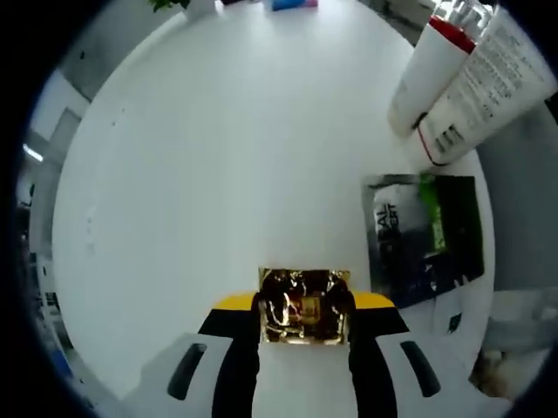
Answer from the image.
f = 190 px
Operator: farther from camera: point [371, 71] than point [345, 260]?
Robot: Yep
Operator: Compute the depth of point [282, 208] in camera coordinates. Round it. Use a full sentence.
Robot: The photo places point [282, 208] at a depth of 15 centimeters.
Operator: quick q: point [257, 225] under 20 centimeters from the cam?
Robot: Yep
Operator: Identify the one closer to the camera: point [419, 223] or point [277, 130]. Use a full sentence.
Robot: Depth-wise, of point [419, 223] and point [277, 130], the nearer is point [419, 223].
